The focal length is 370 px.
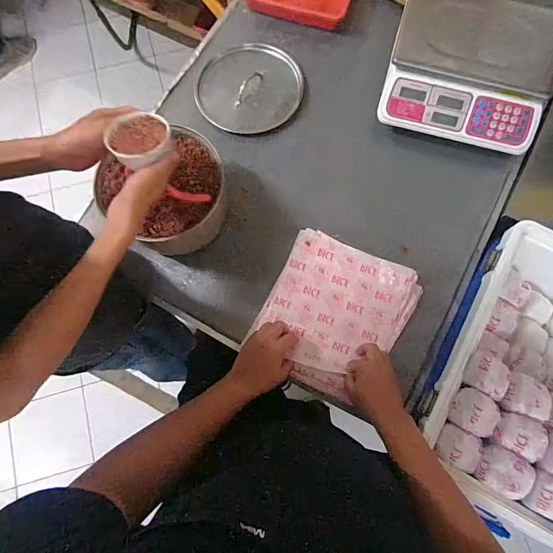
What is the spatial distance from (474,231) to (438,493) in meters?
0.525

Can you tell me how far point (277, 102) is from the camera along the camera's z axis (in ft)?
2.829

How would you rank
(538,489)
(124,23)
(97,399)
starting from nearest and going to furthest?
(538,489), (97,399), (124,23)

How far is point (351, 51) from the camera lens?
34.22 inches

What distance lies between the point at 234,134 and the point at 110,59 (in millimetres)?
1448

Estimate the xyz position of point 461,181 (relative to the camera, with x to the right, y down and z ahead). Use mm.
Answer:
(397, -202, 774)

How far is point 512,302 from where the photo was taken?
0.705 metres

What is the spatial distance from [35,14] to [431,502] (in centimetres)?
263.6

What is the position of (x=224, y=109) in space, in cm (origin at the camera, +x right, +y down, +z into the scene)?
(-11.8, -38.3, 86.2)

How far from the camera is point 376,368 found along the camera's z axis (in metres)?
0.629

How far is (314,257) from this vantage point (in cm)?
76.4

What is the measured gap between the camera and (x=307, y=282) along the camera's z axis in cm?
75.2

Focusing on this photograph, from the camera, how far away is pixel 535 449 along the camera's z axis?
563 millimetres

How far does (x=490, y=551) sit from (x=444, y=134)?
0.737m

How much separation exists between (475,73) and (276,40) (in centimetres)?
46.0

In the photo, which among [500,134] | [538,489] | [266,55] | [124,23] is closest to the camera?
[538,489]

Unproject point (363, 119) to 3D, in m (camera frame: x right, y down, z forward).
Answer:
(0.197, -0.350, 0.825)

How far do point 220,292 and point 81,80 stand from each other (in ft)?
5.568

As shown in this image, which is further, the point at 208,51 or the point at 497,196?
the point at 208,51

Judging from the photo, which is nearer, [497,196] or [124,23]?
[497,196]

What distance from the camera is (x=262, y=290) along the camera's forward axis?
75.8 cm

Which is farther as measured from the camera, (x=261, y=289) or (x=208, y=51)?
(x=208, y=51)

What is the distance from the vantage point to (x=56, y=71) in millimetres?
1876
